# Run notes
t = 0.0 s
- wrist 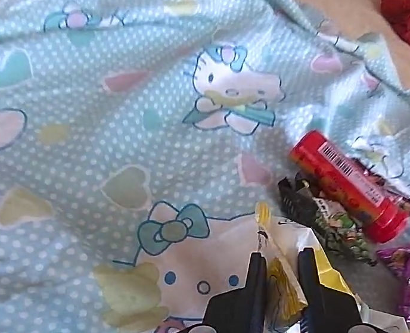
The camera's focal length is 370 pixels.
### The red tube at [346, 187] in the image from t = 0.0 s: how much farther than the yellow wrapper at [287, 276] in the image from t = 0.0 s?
Roughly 13.4 centimetres farther from the camera.

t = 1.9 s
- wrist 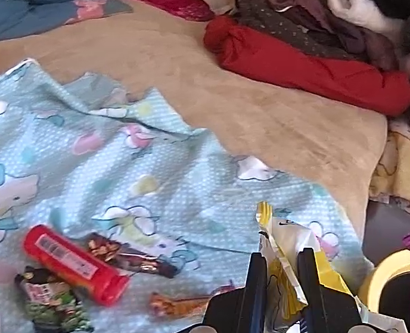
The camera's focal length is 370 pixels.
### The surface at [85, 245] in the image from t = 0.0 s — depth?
17.3 centimetres, roughly.

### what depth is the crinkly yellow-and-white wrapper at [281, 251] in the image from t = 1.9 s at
11.2 centimetres from the camera.

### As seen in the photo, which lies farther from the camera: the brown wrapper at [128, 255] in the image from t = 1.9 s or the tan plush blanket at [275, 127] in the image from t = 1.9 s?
The tan plush blanket is further away.

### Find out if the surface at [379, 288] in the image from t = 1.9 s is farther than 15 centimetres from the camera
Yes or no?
yes

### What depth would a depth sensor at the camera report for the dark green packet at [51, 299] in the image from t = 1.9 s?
Maybe 25.6 centimetres.

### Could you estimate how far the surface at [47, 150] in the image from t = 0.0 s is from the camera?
Approximately 20.0 centimetres.

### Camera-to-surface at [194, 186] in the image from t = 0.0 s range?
It's 21.9 centimetres away.

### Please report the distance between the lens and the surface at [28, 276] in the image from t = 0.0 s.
Around 15.3 centimetres.

